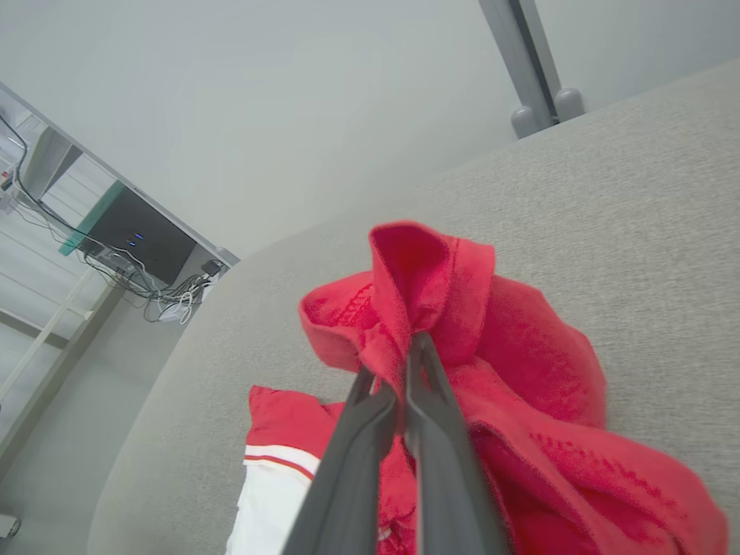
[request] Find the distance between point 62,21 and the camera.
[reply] ~75.1 cm.
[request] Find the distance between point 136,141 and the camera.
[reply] ~96.0 cm.
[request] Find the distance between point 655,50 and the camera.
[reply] ~53.0 cm.
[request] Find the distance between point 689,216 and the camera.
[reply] ~21.2 cm.
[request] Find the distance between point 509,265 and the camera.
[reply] ~27.2 cm.
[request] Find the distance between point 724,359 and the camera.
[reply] ~15.8 cm.
